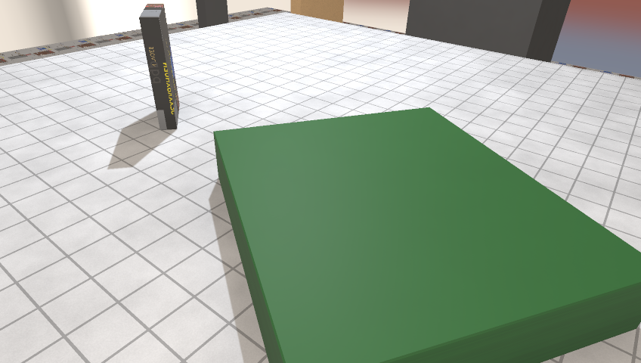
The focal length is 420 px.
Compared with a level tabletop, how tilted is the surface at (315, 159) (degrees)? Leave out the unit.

0

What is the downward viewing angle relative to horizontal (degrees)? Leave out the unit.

32

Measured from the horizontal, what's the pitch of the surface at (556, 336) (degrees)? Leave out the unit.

90

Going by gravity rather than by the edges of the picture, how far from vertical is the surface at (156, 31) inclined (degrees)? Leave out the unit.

1

